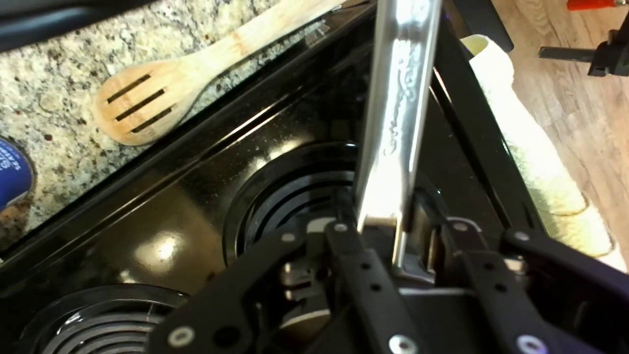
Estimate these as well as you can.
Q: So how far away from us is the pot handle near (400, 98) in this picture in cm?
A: Around 14.1 cm.
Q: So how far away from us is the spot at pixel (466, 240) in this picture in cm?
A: Around 11.8 cm.
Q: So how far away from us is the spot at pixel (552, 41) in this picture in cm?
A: Around 111.3 cm.
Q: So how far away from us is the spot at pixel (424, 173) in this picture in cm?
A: Around 27.1 cm.
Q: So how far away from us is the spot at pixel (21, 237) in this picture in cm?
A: Around 34.9 cm.
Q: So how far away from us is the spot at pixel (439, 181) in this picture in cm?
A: Around 27.3 cm.
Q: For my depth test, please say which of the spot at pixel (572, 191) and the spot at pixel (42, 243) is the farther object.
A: The spot at pixel (572, 191) is further.
